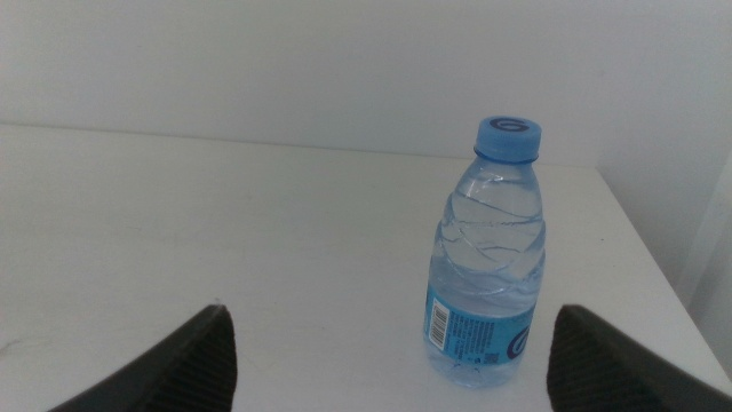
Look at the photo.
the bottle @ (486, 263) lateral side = right
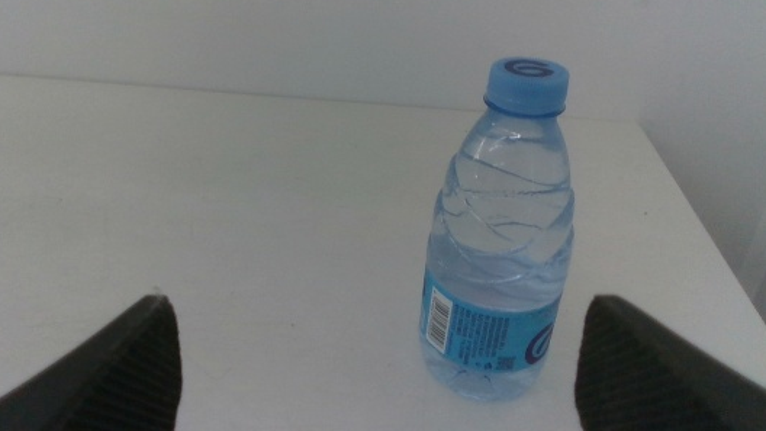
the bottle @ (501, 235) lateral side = right
